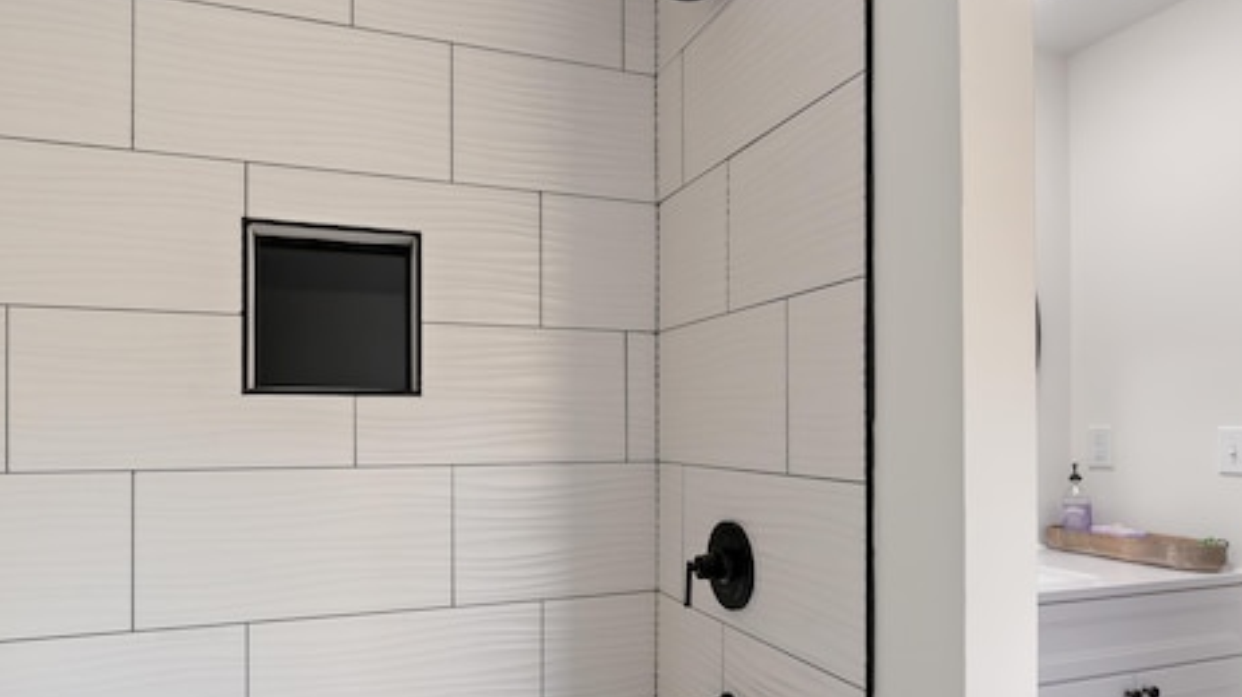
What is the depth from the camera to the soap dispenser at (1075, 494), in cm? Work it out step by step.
Edges: (1078, 463), (1073, 531)
Real size across the view ≈ 19.4 cm
Size in the image = √((1078 - 1073)² + (531 - 463)²) = 68 px
Focal length ≈ 820 px
Distance from the camera = focal length · real size / size in the image = 820 · 19.4 / 68 = 233.9 cm
